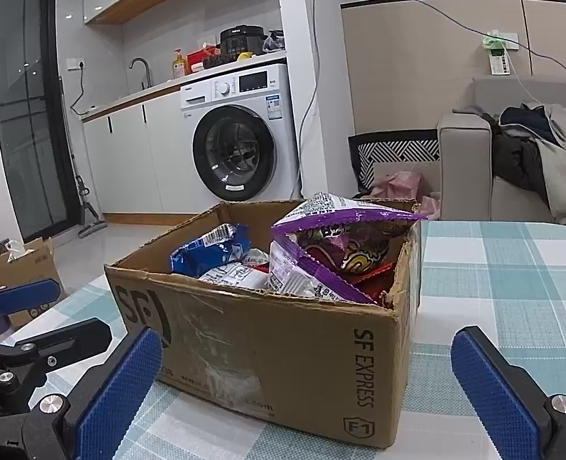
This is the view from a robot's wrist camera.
Point <269, 70> — depth?
[A] 271 cm [B] 171 cm
[B]
What's the camera depth reading for point <252, 158>?
[A] 108 cm [B] 209 cm
[B]
Which one is closer up, point <519, 218> or point <256, 27>?
[A] point <256, 27> [B] point <519, 218>
[B]
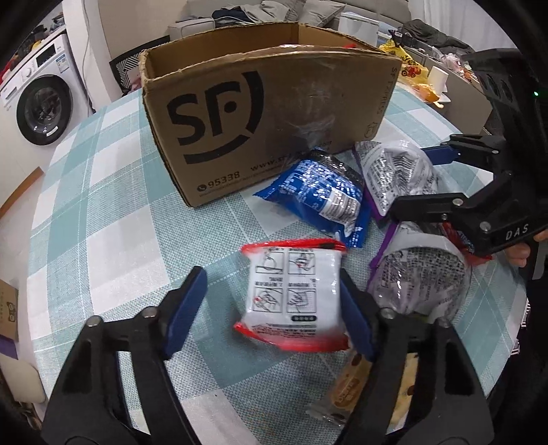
Point <344, 307> — depth?
[A] 9 cm [B] 5 cm
[A]
What's the camera depth reading for point <237, 245>?
[A] 5 cm [B] 2 cm [C] 9 cm [D] 17 cm
[D]
Which one is closer up, point <211, 245> or point <402, 137>?
[A] point <211, 245> [B] point <402, 137>
[A]
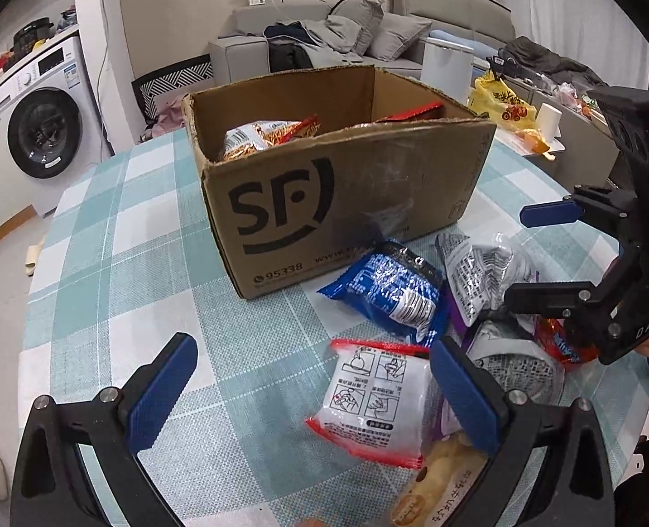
Point <199, 215> — depth?
[A] 14 cm [B] 59 cm [C] 29 cm [D] 7 cm
[C]
What's the camera depth reading for point <226, 452>?
[A] 14 cm [B] 30 cm
[A]
Which one is closer up, point <344, 424> or point <303, 202>?
[A] point <303, 202> [B] point <344, 424>
[B]
